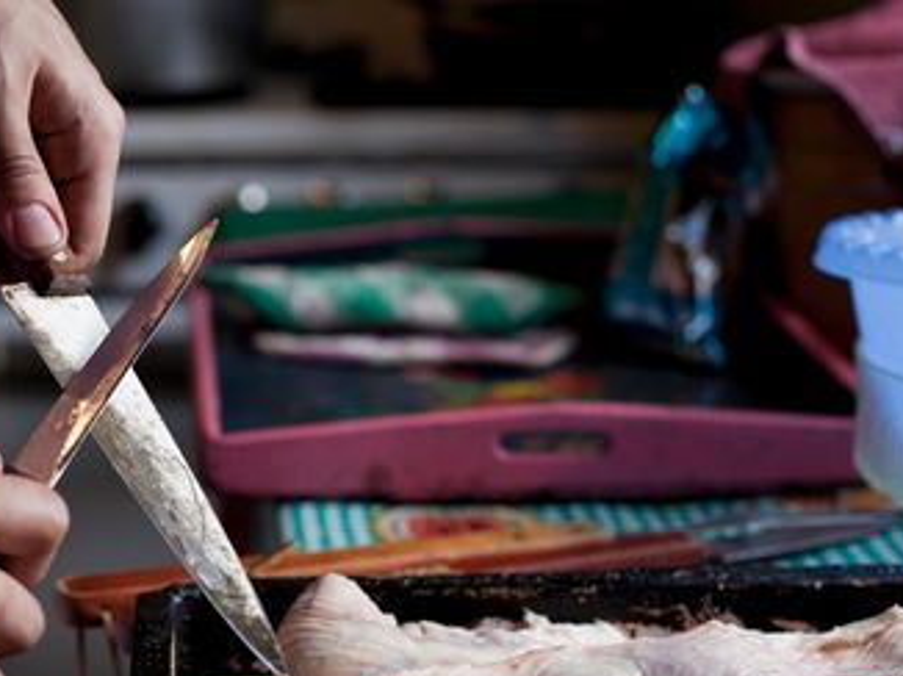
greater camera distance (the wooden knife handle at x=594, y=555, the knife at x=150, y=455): the wooden knife handle
